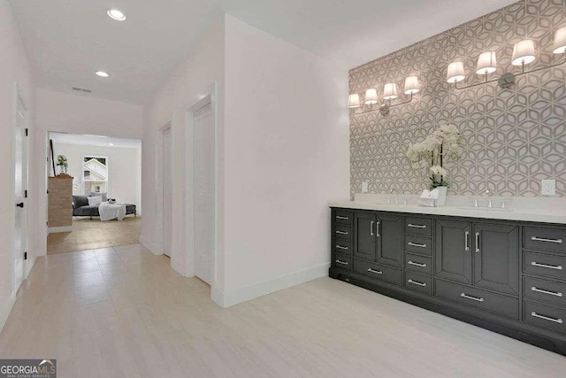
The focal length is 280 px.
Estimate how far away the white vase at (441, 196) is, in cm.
284.2
